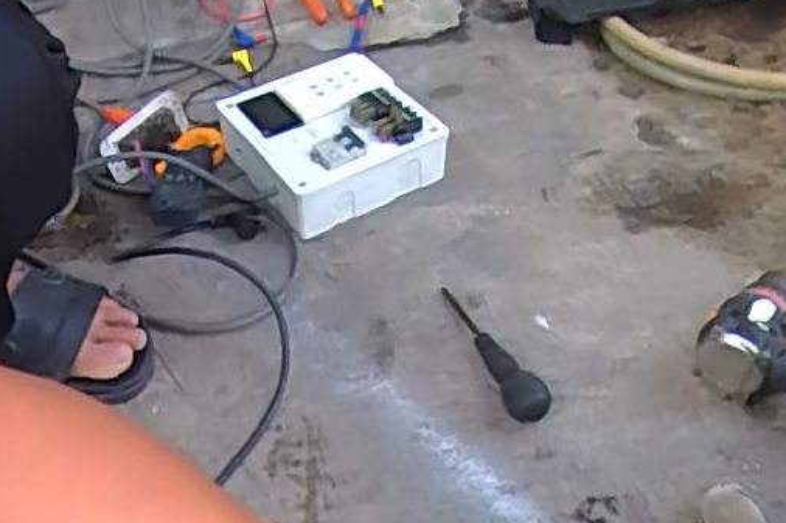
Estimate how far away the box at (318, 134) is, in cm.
96.9
